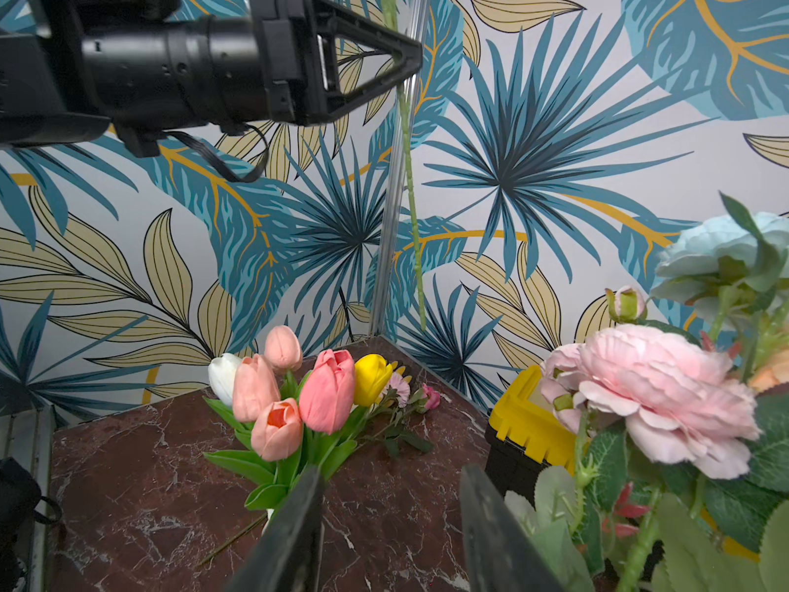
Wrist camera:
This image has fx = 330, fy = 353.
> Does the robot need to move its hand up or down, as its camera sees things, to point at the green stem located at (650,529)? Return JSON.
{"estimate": "down"}
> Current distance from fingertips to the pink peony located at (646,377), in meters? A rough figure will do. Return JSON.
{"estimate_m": 0.13}
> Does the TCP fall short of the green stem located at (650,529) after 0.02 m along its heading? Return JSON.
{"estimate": true}
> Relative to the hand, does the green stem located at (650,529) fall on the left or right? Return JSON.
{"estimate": "right"}
